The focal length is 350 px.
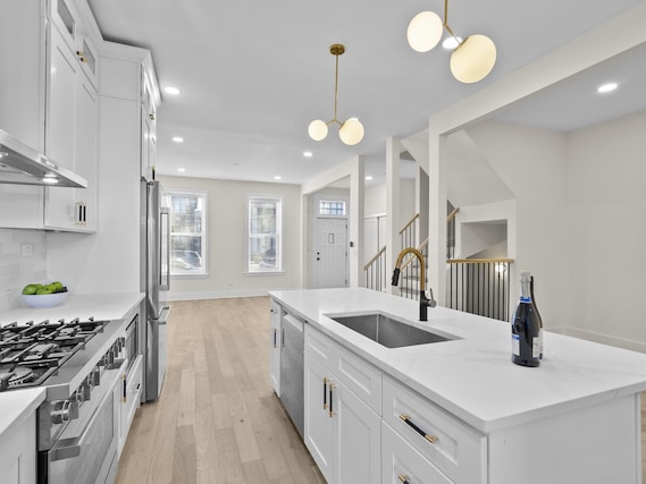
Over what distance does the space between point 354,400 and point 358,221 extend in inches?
174

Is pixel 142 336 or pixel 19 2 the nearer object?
pixel 19 2

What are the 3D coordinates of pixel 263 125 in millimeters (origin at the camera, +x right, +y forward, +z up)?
(-752, 4528, 1501)

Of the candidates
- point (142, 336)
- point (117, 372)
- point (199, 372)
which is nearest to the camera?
point (117, 372)

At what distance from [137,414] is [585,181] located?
5.52m

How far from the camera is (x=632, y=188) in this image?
3.98 m

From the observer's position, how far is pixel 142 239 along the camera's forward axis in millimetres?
2759

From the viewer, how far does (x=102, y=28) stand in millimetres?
2528

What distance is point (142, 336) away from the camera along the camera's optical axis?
2.70m

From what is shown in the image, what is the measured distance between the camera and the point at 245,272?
8188 millimetres

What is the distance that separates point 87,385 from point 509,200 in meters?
4.62

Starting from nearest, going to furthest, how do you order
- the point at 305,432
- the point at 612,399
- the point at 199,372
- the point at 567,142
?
the point at 612,399 < the point at 305,432 < the point at 199,372 < the point at 567,142

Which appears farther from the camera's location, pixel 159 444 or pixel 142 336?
pixel 142 336

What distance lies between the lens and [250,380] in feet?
10.9

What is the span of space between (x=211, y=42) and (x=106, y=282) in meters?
1.98

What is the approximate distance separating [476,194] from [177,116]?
156 inches

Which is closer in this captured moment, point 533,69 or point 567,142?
point 533,69

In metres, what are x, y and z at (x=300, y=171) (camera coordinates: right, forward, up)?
(-0.46, 7.21, 1.44)

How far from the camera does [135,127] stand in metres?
2.69

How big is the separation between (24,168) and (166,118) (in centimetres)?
325

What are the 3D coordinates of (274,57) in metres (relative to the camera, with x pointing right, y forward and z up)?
(-0.40, 2.91, 1.52)

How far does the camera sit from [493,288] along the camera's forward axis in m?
4.69

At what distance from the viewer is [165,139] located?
5181mm
